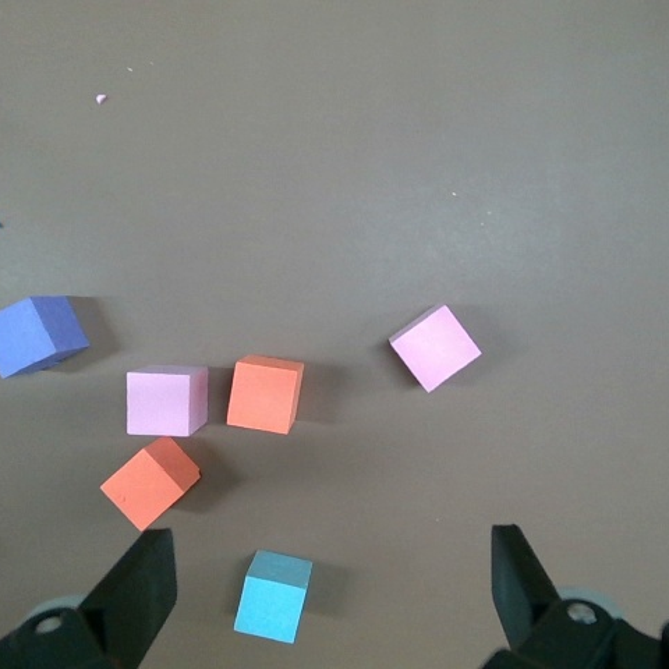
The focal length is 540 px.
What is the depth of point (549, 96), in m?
0.549
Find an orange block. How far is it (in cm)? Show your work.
Position in the image: (154, 480)
Endpoints: (132, 459), (172, 503)
Span in the image = √((172 − 132)² + (503 − 459)²) = 59 px
Real span ≈ 5.8 cm
Distance from the camera = focal length × real span / span in the image = 540 × 5.8 / 59 = 53.1 cm
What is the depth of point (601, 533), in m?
0.579
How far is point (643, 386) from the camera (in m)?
0.568
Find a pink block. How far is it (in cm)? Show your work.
Position in the image: (432, 344)
Endpoints: (408, 366), (462, 326)
Span in the image = √((462 − 408)² + (366 − 326)²) = 67 px
Real span ≈ 6.3 cm
Distance from the camera = focal length × real span / span in the image = 540 × 6.3 / 67 = 50.8 cm
